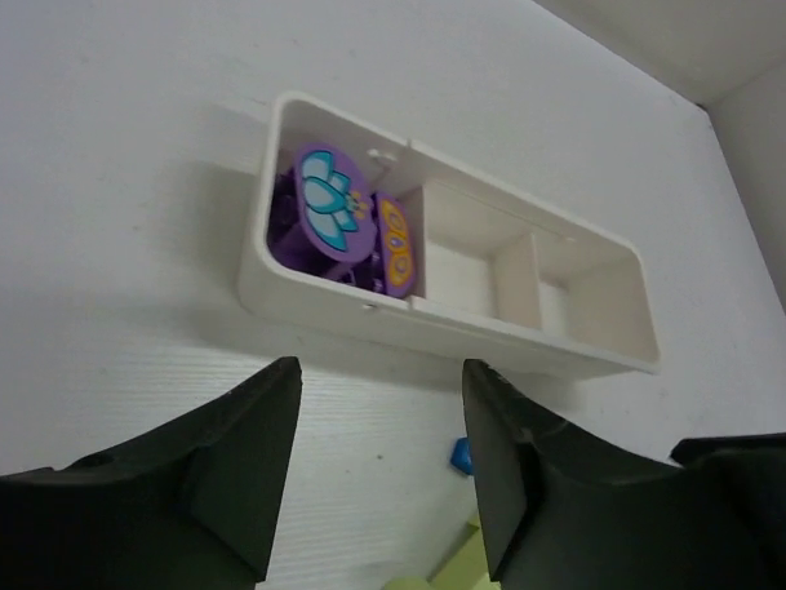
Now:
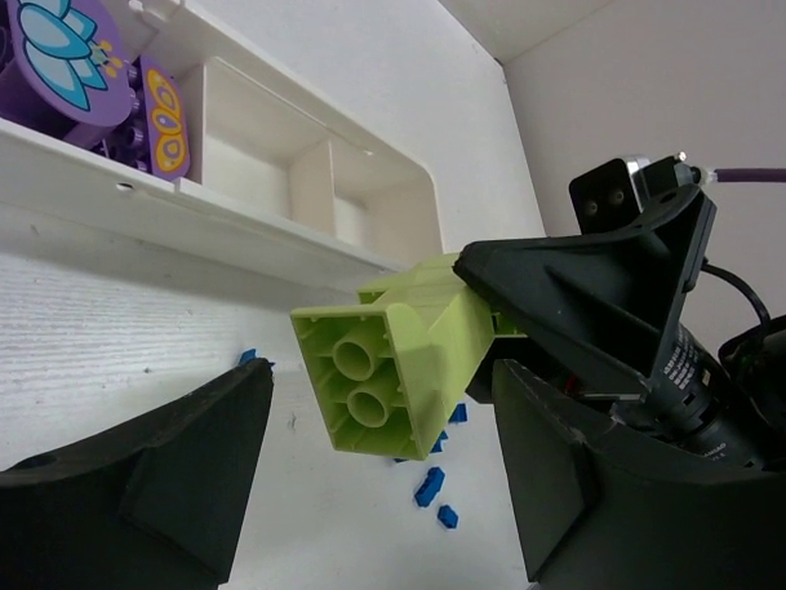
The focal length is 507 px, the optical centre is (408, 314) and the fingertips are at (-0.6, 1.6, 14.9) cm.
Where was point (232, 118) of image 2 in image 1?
[444, 224]
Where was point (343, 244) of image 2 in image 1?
[551, 338]
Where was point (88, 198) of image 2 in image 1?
[339, 315]
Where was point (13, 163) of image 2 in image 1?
[293, 297]
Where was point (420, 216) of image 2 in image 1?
[626, 296]
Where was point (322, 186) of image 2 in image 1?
[527, 279]
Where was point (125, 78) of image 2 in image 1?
[369, 215]
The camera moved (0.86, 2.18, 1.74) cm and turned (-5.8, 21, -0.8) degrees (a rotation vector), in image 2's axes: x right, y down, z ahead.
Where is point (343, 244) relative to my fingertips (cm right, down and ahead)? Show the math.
In image 1: (551, 338)
Lens distortion: small
Without the rotation = (551, 338) rotated by (5.8, -21, 0.8) degrees = (361, 287)
Shift in y = 287 - 244 = 43 px
Pixels from centre = 287 - 314 = -27 px
Depth = (focal length * move down - pixels from centre * move ahead) / shift = (507 * 2.18 - (-27) * 1.74) / 43 = (1105.26 - (-46.98)) / 43 = 1152.24 / 43 = 26.8 cm
Right of the camera = (x - centre x) * depth / focal length = (343 - 408) * 26.8 / 507 = -3.4 cm
Down from the camera = (y - centre y) * depth / focal length = (244 - 314) * 26.8 / 507 = -3.7 cm
From the fingertips = (right, down, depth) - fingertips = (-3.4, -3.7, 26.8) - (-0.6, 1.6, 14.9) = (-2.8, -5.3, 11.9) cm
Between the fingers? no
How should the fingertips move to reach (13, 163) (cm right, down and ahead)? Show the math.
In image 1: (293, 297)
Lens distortion: small
Without the rotation = (293, 297) rotated by (5.8, -21, 0.8) degrees = (67, 234)
Shift in y = 234 - 163 = 71 px
Pixels from centre = 234 - 314 = -80 px
Depth = (focal length * move down - pixels from centre * move ahead) / shift = (507 * 2.18 - (-80) * 1.74) / 71 = (1105.26 - (-139.2)) / 71 = 1244.46 / 71 = 17.5 cm
Right of the camera ~ -13.8 cm
Down from the camera ~ -5.3 cm
From the fingertips = (right, down, depth) - fingertips = (-13.8, -5.3, 17.5) - (-0.6, 1.6, 14.9) = (-13.2, -6.9, 2.6) cm
Between the fingers? no
